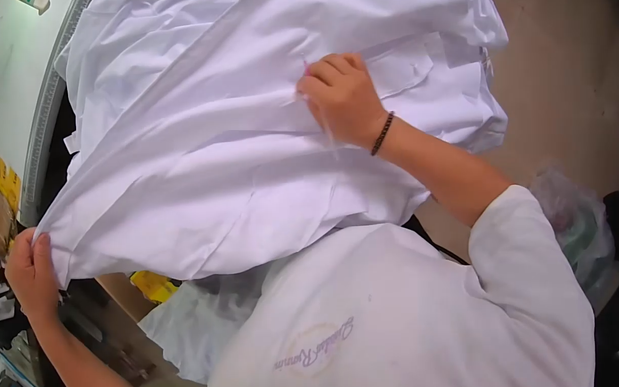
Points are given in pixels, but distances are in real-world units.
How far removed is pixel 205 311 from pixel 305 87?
2.286 feet

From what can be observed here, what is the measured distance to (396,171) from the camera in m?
0.408

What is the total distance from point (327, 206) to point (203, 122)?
16.6 cm

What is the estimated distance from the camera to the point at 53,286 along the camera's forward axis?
24.3cm

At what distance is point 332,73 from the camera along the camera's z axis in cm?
30.9

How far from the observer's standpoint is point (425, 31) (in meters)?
0.370

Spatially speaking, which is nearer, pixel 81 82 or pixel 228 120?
pixel 228 120

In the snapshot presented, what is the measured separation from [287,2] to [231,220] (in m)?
0.268

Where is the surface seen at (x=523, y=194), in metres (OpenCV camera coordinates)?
(0.223, 0.001, 0.267)

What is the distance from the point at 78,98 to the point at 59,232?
257mm

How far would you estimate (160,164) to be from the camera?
295 millimetres

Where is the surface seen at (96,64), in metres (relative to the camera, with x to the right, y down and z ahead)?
(-0.314, -0.197, 0.359)

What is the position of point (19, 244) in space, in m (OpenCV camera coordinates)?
(-0.301, 0.055, 0.218)

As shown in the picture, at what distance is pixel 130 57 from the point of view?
0.347 metres

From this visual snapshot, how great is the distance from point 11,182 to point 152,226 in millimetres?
580

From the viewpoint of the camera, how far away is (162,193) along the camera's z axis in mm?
300

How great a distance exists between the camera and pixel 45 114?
446 mm

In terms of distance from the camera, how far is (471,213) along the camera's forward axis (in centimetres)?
32.4

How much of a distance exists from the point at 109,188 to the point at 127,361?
6.690 feet
